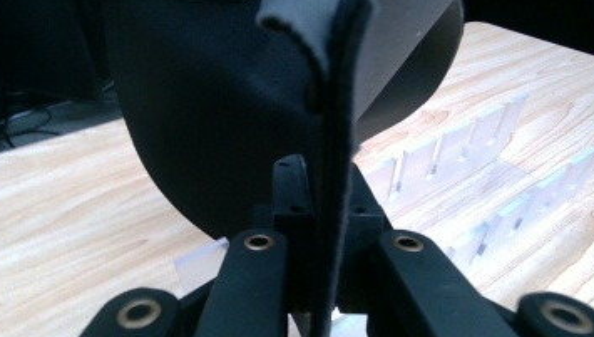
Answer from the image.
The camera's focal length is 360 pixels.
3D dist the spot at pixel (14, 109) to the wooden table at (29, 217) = 1574 mm.
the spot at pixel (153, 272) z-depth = 235 mm.
